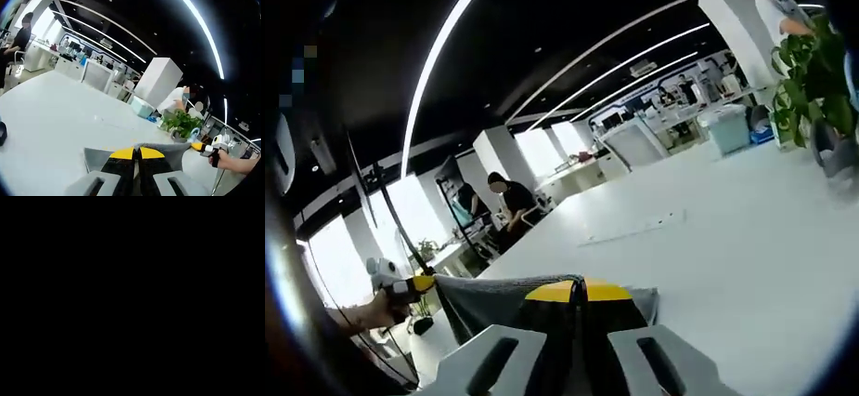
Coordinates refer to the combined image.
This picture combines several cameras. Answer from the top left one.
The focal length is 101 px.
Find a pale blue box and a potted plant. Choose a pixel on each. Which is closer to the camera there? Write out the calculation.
Pale blue box: pixel (143, 109), depth: about 95.4 cm
Potted plant: pixel (182, 124), depth: about 82.6 cm
Depths: 82.6 < 95.4
Closer to the camera: potted plant
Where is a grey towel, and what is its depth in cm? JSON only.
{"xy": [95, 158], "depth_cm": 23.1}
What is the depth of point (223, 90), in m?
2.822
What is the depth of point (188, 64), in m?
3.127
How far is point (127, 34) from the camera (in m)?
3.425
